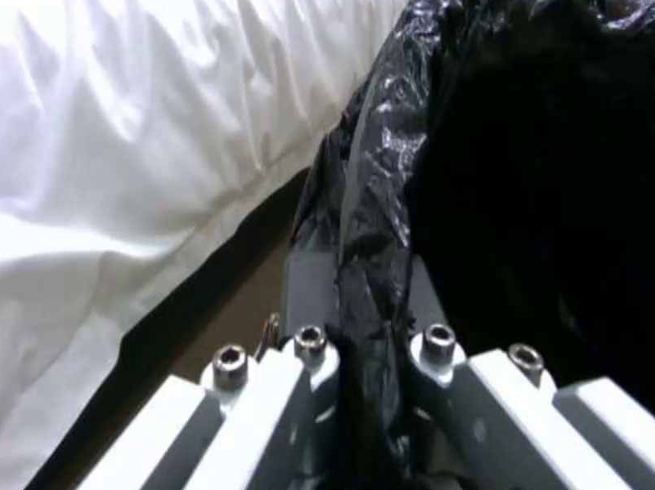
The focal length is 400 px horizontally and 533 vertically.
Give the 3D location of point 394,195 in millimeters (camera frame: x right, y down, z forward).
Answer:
(17, -10, 105)

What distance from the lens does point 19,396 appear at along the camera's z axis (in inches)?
9.38

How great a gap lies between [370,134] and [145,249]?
299mm

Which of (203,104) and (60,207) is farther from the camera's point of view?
(203,104)

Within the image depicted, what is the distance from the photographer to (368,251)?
9.9 centimetres

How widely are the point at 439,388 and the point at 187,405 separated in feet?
0.171

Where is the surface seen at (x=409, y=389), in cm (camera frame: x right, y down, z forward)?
(1.9, 2.5, 9.4)

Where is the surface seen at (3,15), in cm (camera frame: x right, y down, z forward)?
(-19.4, -10.4, 23.1)

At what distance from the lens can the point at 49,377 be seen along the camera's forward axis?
26.6 centimetres

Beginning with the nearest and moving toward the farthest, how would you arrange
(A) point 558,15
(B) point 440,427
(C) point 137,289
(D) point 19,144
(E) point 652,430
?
1. (E) point 652,430
2. (B) point 440,427
3. (A) point 558,15
4. (D) point 19,144
5. (C) point 137,289

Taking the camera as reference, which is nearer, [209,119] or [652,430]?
[652,430]

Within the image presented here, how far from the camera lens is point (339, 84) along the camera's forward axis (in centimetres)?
65.3

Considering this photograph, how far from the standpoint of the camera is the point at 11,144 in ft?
0.761

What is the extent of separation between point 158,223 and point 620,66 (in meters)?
0.343

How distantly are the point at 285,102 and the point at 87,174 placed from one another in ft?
0.968

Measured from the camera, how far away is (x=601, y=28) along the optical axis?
0.153 m

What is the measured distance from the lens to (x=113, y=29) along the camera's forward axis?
296 millimetres

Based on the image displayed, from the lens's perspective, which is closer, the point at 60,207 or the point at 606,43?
the point at 606,43

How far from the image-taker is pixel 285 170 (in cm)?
60.8

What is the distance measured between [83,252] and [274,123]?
0.292 metres

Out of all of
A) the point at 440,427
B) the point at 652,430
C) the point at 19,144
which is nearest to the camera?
the point at 652,430

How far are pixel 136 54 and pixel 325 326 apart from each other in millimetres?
295

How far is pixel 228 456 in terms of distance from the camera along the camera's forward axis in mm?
65
